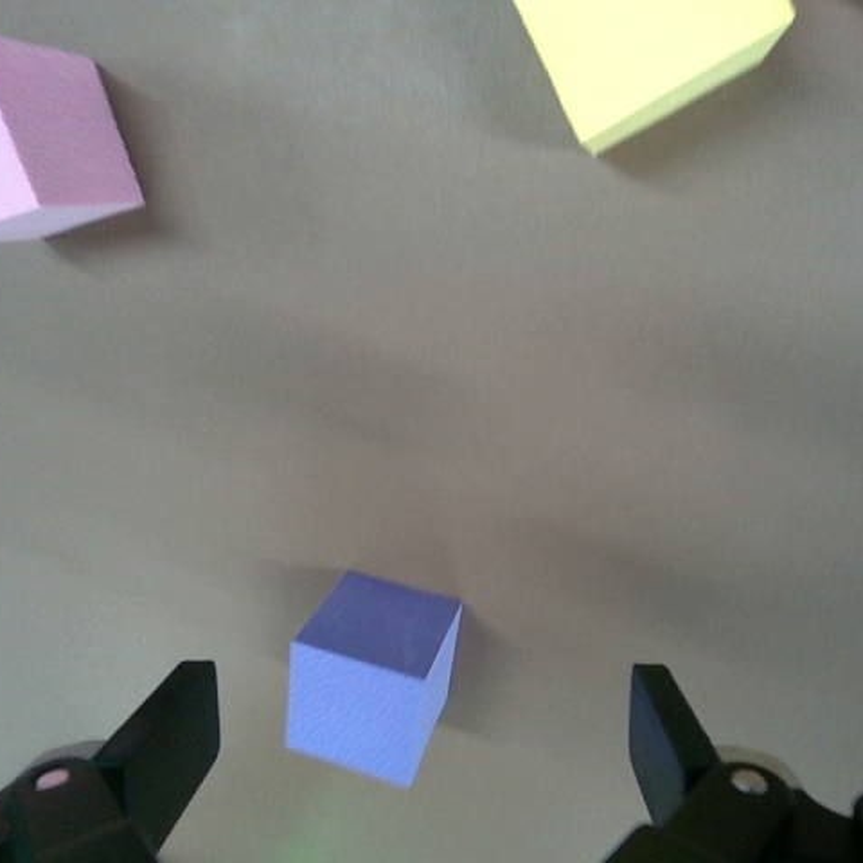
Query: How should I move — left/right, up/down — so the gripper aims at the pink block at [4, 142]? Answer in a sentence.
Result: To face the pink block at [4, 142] head-on, the hand should translate 154 millimeters left and 160 millimeters up.
Query: Sighting down the gripper, is the purple block at [373, 657] within 20 millimeters of that line?
Result: No.
Query: Relative move from jaws to the yellow block at [628, 62]? Answer in a sentence.
Result: The TCP reaches the yellow block at [628, 62] after a tool-frame translation of 54 millimeters right, 163 millimeters up and 41 millimeters forward.
